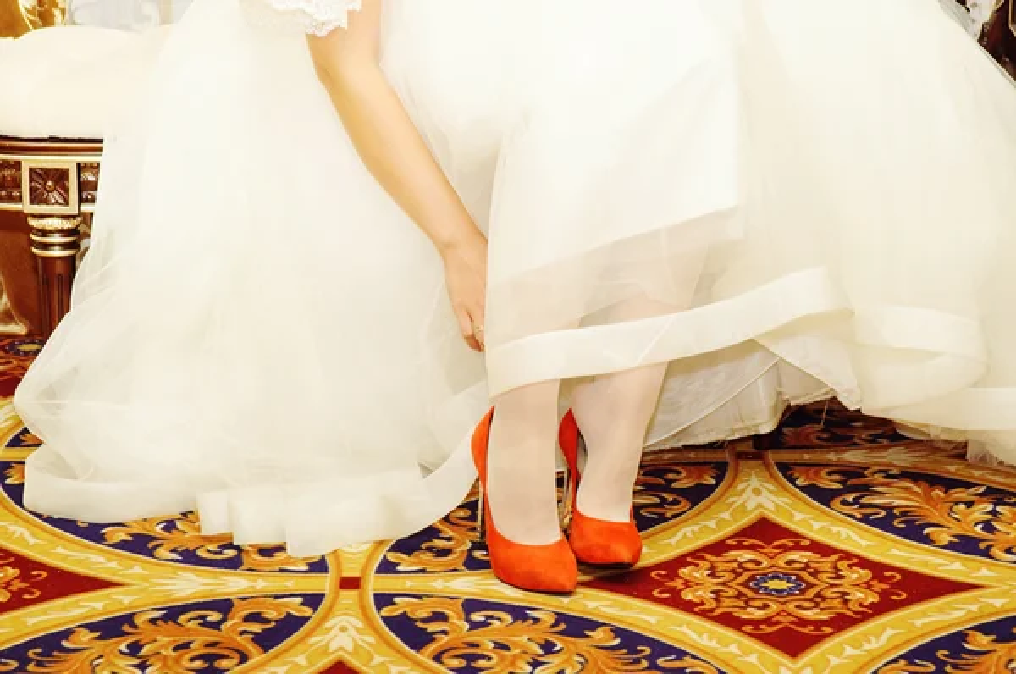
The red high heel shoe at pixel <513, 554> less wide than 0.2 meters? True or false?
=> true
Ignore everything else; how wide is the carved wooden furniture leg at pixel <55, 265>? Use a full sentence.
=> The carved wooden furniture leg at pixel <55, 265> is approximately 0.06 meters in width.
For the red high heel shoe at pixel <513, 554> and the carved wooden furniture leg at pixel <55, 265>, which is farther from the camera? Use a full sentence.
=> As for the red high heel shoe at pixel <513, 554> and the carved wooden furniture leg at pixel <55, 265>, the farther away is the carved wooden furniture leg.
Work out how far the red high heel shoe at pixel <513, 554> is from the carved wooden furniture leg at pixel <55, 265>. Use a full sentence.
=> Taking depth into account, the red high heel shoe at pixel <513, 554> and the carved wooden furniture leg at pixel <55, 265> are 1.24 meters apart.
